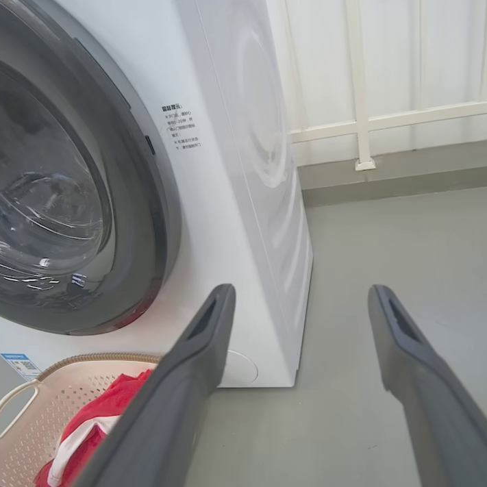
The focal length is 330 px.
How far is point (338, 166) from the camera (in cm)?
116.1
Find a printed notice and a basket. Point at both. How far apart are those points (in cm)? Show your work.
Printed notice: at (177, 116), depth: about 33.4 cm
Basket: at (12, 455), depth: about 48.1 cm
Difference across the image: about 54.5 cm
Depth difference = 48.1 - 33.4 = 14.7 cm
Straight-line distance = sqrt(difference across the image^2 + depth difference^2) = sqrt(54.5^2 + 14.7^2) = 56.4 cm
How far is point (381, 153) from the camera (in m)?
1.193
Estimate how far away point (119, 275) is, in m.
0.414
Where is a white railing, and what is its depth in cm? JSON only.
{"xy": [447, 112], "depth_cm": 100.6}
